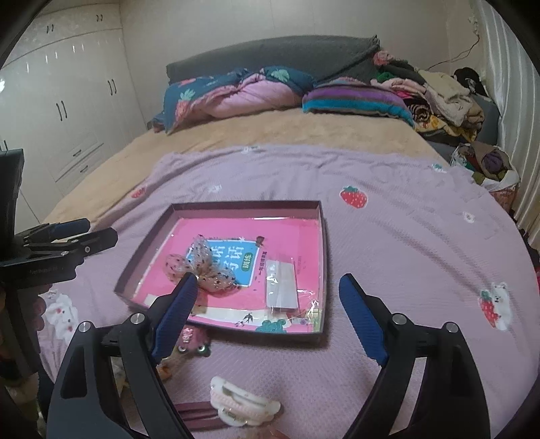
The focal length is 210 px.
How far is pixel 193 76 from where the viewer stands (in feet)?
5.42

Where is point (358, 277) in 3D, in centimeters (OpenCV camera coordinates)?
(12.6, 7.7, 26.1)

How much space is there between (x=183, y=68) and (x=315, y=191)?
2.22 meters

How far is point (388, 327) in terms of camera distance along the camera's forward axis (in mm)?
66

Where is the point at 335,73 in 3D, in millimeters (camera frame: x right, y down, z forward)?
(602, -1325, 1430)

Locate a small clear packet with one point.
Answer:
(282, 284)

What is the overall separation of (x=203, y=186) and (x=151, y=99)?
253.7 cm

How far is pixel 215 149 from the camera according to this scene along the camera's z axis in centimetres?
73.1

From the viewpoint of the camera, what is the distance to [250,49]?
57.05 inches

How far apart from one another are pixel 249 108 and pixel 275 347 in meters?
1.23

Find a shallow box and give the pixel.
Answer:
(326, 257)

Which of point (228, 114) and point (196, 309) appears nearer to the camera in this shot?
point (196, 309)

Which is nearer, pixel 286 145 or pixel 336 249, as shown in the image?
pixel 336 249

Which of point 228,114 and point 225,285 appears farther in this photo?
point 228,114

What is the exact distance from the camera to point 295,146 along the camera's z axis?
614 millimetres

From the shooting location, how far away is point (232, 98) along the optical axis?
1.08 m

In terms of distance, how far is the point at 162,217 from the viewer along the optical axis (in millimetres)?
380

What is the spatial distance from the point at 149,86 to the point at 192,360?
292.9 centimetres

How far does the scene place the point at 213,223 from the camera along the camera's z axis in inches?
15.60
